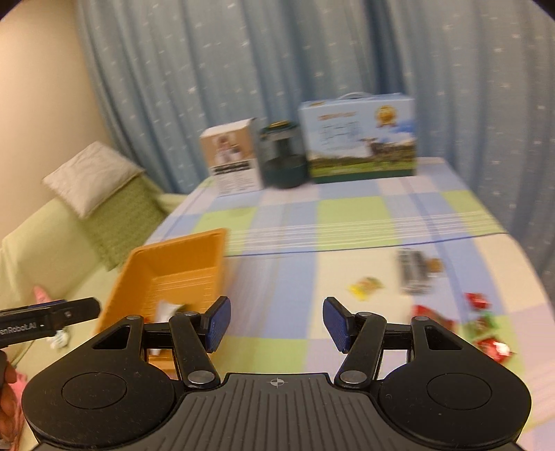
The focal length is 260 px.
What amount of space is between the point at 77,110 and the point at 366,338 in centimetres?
184.4

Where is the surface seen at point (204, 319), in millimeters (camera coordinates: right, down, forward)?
(-28, 31, 95)

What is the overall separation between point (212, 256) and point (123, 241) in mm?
920

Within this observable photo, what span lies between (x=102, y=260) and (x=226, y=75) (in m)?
1.126

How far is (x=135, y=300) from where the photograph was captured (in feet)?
1.379

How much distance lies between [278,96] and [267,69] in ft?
0.366

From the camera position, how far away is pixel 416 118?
2.129 ft

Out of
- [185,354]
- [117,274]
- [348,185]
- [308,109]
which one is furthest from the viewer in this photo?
[117,274]

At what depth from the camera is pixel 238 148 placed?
25.18 inches

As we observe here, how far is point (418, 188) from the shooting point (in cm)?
54.3

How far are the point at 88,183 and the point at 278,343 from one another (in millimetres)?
1208

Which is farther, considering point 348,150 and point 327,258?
point 348,150

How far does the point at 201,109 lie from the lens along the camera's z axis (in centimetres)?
99.7

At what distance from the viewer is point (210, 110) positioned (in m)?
1.002

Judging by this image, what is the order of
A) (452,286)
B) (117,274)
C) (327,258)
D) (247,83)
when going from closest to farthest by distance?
(452,286), (327,258), (247,83), (117,274)

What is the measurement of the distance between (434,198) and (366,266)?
26.8 cm

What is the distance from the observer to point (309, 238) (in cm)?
49.0

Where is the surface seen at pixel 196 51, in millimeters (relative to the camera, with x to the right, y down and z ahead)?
(-330, -778, 825)

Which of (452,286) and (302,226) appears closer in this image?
(452,286)

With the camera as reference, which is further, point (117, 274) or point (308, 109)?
point (117, 274)

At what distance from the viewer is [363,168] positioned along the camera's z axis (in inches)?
24.13

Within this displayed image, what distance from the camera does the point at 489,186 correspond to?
0.653m

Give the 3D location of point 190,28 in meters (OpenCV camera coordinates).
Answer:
(-0.352, -0.870, 0.759)
